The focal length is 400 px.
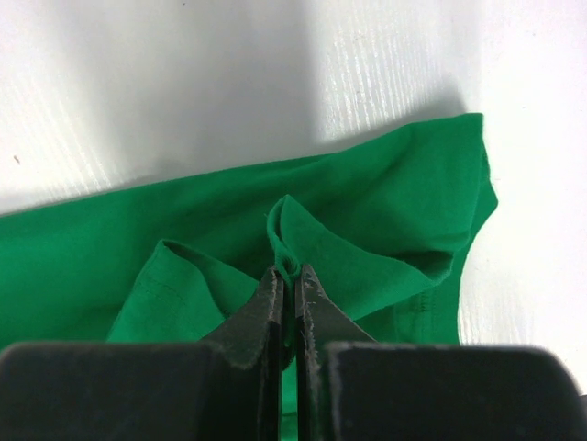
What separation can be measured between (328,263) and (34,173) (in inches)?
6.34

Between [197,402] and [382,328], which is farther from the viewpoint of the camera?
[382,328]

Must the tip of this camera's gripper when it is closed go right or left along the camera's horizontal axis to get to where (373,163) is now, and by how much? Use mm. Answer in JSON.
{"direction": "right", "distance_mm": 43}

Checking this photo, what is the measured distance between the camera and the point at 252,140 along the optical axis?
0.21 meters

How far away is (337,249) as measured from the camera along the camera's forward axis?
0.590 ft

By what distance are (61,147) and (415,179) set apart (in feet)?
0.61

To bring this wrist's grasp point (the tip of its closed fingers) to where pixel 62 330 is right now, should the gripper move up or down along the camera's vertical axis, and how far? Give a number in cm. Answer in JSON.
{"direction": "down", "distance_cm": 4.5}

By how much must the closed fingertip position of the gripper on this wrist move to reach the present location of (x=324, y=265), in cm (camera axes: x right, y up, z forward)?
(1.4, -0.2, 2.8)

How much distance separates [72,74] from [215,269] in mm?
118

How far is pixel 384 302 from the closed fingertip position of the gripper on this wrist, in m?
0.06

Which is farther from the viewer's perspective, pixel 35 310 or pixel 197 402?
pixel 35 310

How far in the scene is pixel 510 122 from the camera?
220mm

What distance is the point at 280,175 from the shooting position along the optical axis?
0.21 m

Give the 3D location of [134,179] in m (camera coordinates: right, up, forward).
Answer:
(-0.085, 0.022, 0.212)

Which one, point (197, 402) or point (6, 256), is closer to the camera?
point (197, 402)

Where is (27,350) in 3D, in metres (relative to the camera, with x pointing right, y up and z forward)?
(-0.022, -0.011, 0.033)

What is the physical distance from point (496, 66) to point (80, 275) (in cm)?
25.1

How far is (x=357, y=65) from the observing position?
20.1cm

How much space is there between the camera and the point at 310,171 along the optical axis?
206 mm

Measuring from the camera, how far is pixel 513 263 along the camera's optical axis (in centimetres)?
25.4

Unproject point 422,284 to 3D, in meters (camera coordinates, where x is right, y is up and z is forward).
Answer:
(0.065, -0.032, 0.196)

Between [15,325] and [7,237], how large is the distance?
0.173ft

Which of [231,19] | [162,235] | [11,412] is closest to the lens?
[11,412]

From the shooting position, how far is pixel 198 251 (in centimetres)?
21.3

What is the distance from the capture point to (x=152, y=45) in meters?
0.19

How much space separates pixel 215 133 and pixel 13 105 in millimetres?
99

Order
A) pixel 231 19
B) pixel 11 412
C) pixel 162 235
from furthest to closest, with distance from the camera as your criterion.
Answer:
1. pixel 162 235
2. pixel 231 19
3. pixel 11 412
